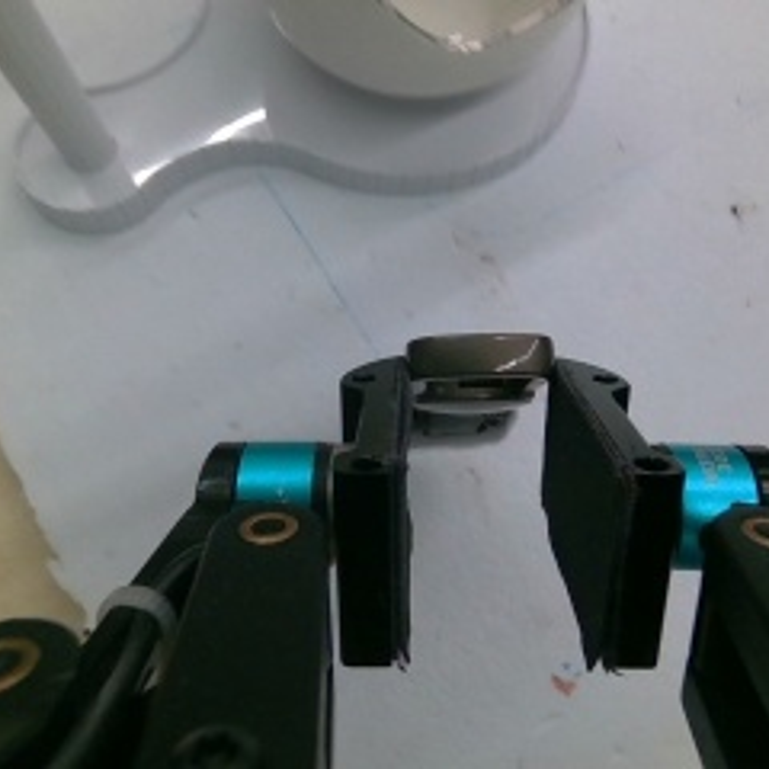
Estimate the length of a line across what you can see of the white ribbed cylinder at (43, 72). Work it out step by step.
Physical size ~ 1.9 cm
Opposite edges: (16, 92), (63, 58)
Apparent size = sqrt((63 - 16)**2 + (92 - 58)**2) = 58 px
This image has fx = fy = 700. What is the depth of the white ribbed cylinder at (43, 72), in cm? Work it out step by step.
Depth = focal length * physical size / apparent size = 700 * 1.9 / 58 = 22.9 cm
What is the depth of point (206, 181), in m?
0.288
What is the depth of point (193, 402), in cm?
26.2
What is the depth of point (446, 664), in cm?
24.4
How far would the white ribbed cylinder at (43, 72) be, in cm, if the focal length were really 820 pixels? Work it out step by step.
Depth = focal length * physical size / apparent size = 820 * 1.9 / 58 = 26.9 cm
